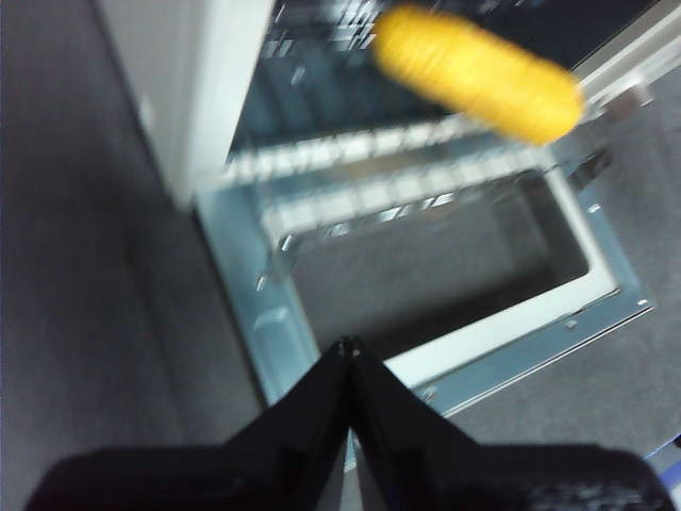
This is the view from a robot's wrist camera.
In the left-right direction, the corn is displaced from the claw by 5.5 cm to the right.
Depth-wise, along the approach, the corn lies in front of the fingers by 16.2 cm.
